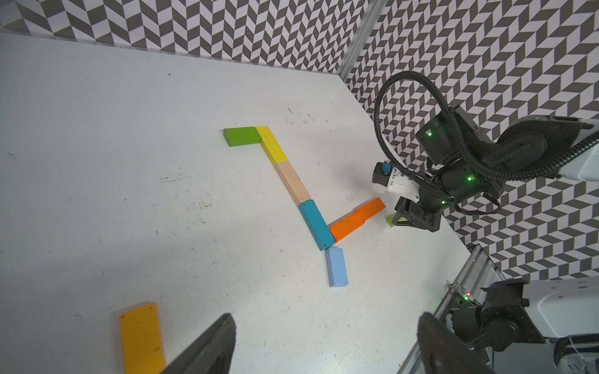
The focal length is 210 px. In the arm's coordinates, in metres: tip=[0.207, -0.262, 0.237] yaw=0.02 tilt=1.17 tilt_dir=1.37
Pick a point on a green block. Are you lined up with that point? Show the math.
Green block: pixel (238, 135)
Where the gripper would land if it went straight down: (234, 350)
Gap right in the picture ~ -0.067 m
Gap up in the picture ~ 0.312 m
Picture right, in the arm's axes = (cos(yaw), sin(yaw)) = (cos(0.02), sin(0.02)) = (1.000, 0.020)
Picture up, in the arm's axes = (-sin(yaw), cos(yaw)) = (-0.020, 1.000)
Move = gap right * picture right + gap up * picture up = -0.067 * (1.000, 0.020) + 0.312 * (-0.020, 1.000) = (-0.073, 0.311) m
Goal = tip + move = (0.207, -0.262) + (-0.073, 0.311) = (0.134, 0.049) m
Length of the move = sqrt((-0.073)**2 + 0.311**2) = 0.319 m
Lined up (within 0.02 m)? 0.319 >= 0.02, so no
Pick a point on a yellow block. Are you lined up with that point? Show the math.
Yellow block: pixel (140, 322)
Where the gripper would land if it went straight down: (234, 350)
Gap right in the picture ~ -0.101 m
Gap up in the picture ~ 0.020 m
Picture right, in the arm's axes = (cos(yaw), sin(yaw)) = (cos(0.02), sin(0.02)) = (1.000, 0.020)
Picture up, in the arm's axes = (-sin(yaw), cos(yaw)) = (-0.020, 1.000)
Move = gap right * picture right + gap up * picture up = -0.101 * (1.000, 0.020) + 0.020 * (-0.020, 1.000) = (-0.101, 0.018) m
Goal = tip + move = (0.207, -0.262) + (-0.101, 0.018) = (0.106, -0.244) m
Length of the move = sqrt((-0.101)**2 + 0.018**2) = 0.103 m
Lined up (within 0.02 m)? 0.103 >= 0.02, so no
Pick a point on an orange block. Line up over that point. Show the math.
Orange block: pixel (344, 227)
Where the gripper would land if it went straight down: (234, 350)
Gap right in the picture ~ 0.164 m
Gap up in the picture ~ 0.190 m
Picture right, in the arm's axes = (cos(yaw), sin(yaw)) = (cos(0.02), sin(0.02)) = (1.000, 0.020)
Picture up, in the arm's axes = (-sin(yaw), cos(yaw)) = (-0.020, 1.000)
Move = gap right * picture right + gap up * picture up = 0.164 * (1.000, 0.020) + 0.190 * (-0.020, 1.000) = (0.160, 0.193) m
Goal = tip + move = (0.207, -0.262) + (0.160, 0.193) = (0.367, -0.069) m
Length of the move = sqrt(0.160**2 + 0.193**2) = 0.251 m
Lined up before the move (within 0.02 m)? 0.251 >= 0.02, so no
